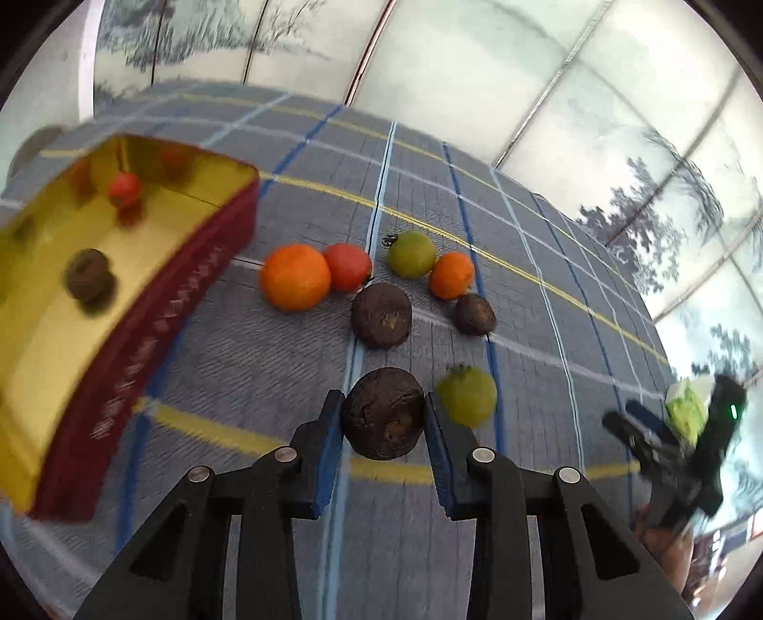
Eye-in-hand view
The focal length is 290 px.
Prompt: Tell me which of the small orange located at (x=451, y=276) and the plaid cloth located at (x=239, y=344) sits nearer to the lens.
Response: The plaid cloth

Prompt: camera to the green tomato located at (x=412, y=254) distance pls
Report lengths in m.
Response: 0.193 meters

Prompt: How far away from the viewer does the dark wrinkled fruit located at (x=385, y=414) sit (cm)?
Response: 10.5 centimeters

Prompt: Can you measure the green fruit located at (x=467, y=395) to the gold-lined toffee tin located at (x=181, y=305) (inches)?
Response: 6.2 inches

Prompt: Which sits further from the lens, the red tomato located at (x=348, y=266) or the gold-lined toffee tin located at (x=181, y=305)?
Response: The red tomato

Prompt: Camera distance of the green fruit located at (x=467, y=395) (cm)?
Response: 14.9 centimeters

